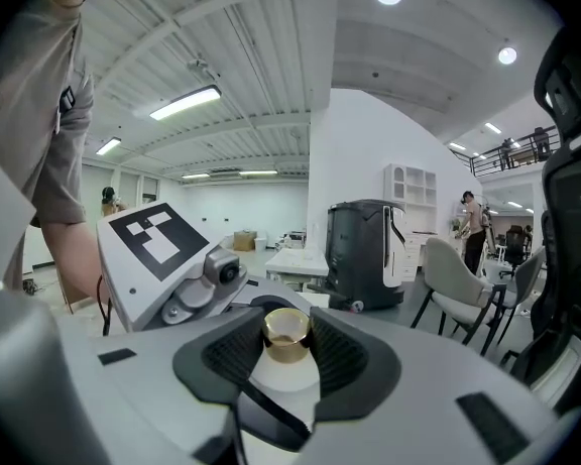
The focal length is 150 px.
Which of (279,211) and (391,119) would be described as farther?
(279,211)

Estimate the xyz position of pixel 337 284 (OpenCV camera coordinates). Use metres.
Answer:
(0.468, 0.520, 1.439)

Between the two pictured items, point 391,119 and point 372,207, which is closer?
point 372,207

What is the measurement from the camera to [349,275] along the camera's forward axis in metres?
1.321

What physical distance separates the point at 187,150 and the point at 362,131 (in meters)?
4.116

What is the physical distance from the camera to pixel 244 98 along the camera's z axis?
5.721ft

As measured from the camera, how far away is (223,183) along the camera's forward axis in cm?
531.0

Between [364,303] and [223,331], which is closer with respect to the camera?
[223,331]

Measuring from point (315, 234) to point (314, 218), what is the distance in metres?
0.197

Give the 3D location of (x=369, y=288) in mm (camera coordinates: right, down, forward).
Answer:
(732, 518, 1273)

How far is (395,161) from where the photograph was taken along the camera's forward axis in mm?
2337

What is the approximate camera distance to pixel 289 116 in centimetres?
212.7

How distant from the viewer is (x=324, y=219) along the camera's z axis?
5.953 feet

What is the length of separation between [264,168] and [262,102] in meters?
2.506

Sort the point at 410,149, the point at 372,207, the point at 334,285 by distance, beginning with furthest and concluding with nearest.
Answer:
the point at 410,149 > the point at 334,285 > the point at 372,207

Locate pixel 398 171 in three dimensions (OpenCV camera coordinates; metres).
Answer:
(1.857, -1.041, 2.217)

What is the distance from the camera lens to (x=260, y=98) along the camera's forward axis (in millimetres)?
1769

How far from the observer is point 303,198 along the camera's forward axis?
5189 mm

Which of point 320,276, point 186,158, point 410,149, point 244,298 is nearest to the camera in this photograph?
point 244,298

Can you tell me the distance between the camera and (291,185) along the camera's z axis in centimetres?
519.7

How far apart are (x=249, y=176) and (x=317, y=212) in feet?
13.701

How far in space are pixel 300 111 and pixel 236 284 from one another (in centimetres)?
278.3

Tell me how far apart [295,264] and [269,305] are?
1.077 m
